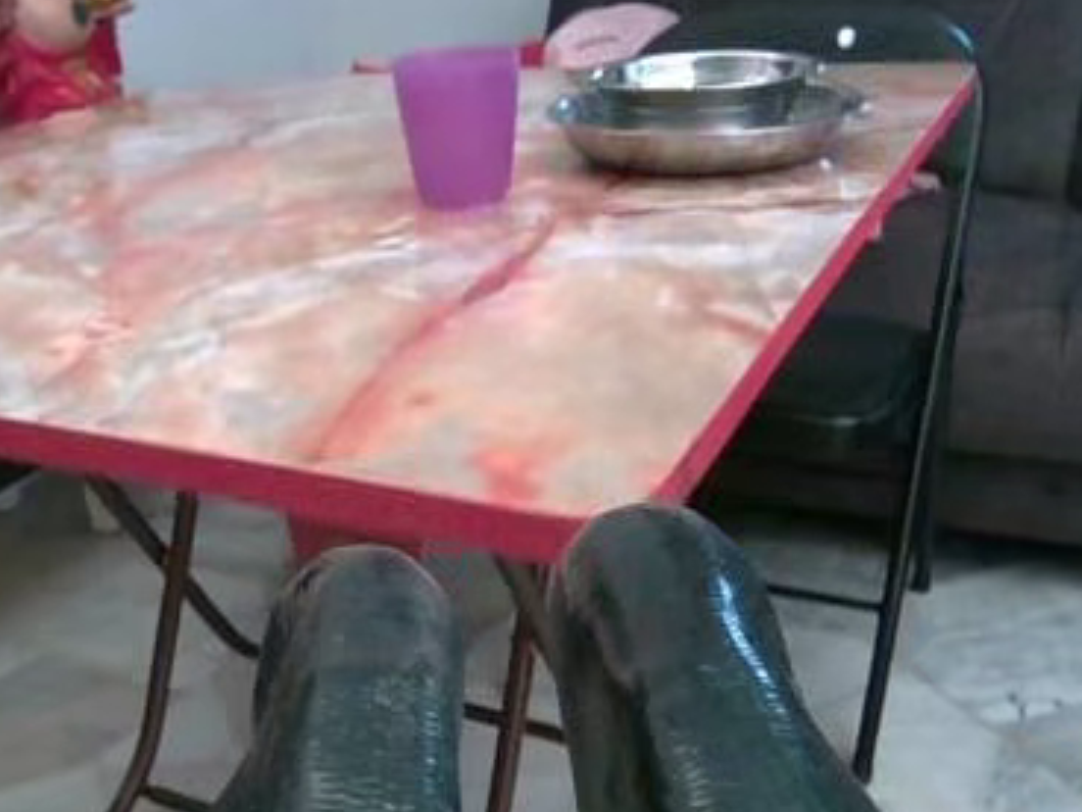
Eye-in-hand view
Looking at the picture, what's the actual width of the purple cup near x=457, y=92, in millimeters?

65 millimeters

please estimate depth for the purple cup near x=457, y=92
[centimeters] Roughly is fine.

67 centimeters

